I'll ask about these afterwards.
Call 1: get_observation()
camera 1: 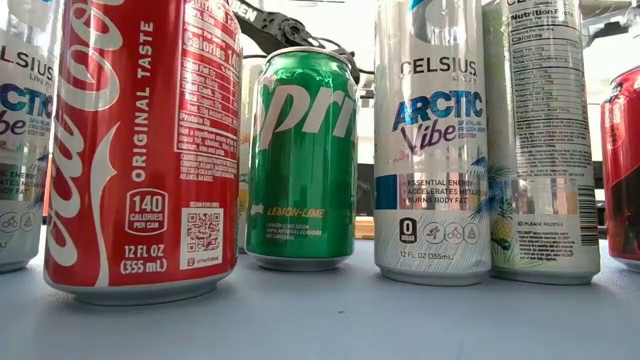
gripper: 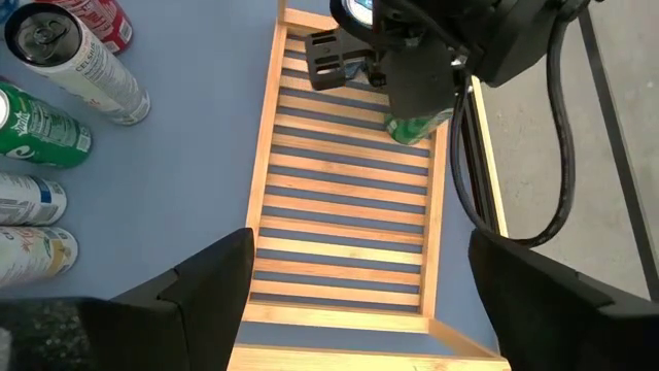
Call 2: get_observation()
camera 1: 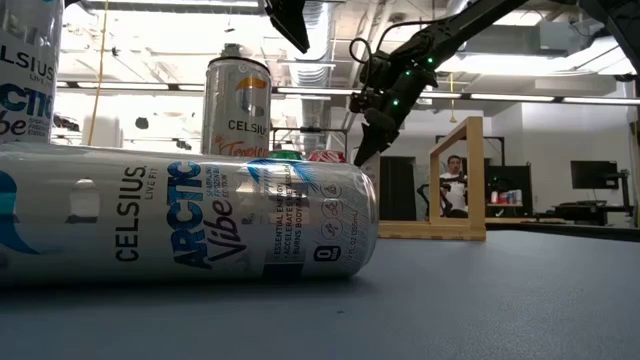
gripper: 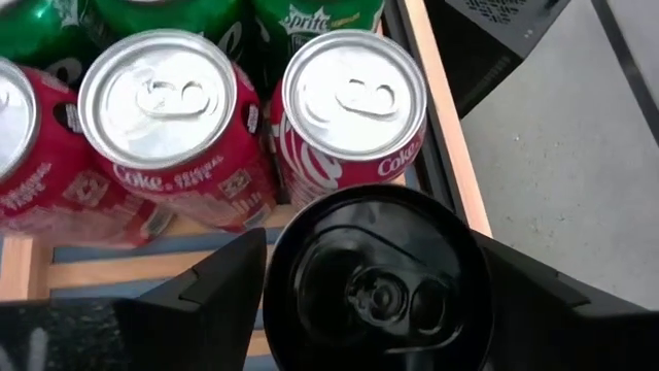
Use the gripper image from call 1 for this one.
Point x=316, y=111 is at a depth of 45.8cm.
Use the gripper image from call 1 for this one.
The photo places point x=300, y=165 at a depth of 44.5cm.
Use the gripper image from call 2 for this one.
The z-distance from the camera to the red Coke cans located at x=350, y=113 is 12.4cm.
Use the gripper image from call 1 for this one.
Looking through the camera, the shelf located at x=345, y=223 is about 44.9cm away.
